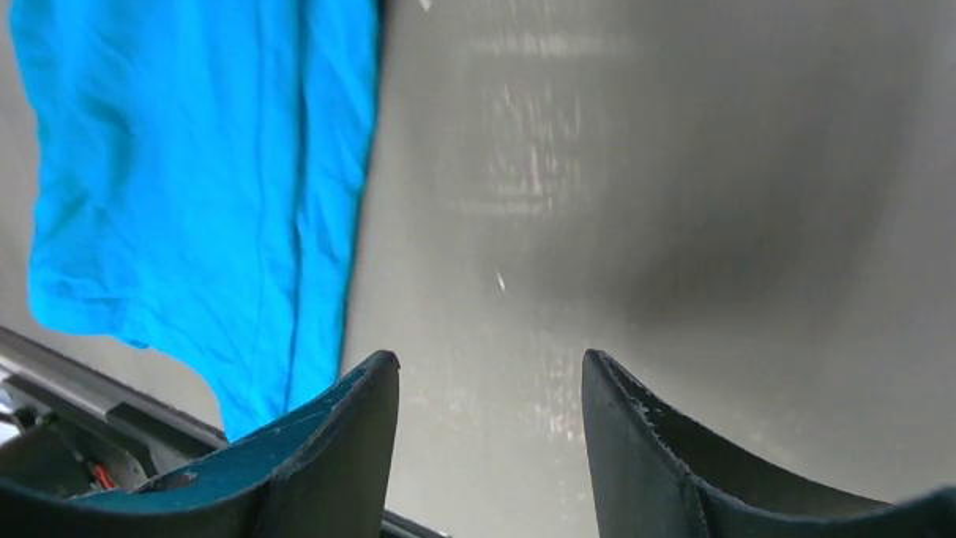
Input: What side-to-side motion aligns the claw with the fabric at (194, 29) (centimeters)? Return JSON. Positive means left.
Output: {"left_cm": 7.9}
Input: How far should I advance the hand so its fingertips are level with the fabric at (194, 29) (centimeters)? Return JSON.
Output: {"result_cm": 7.5}
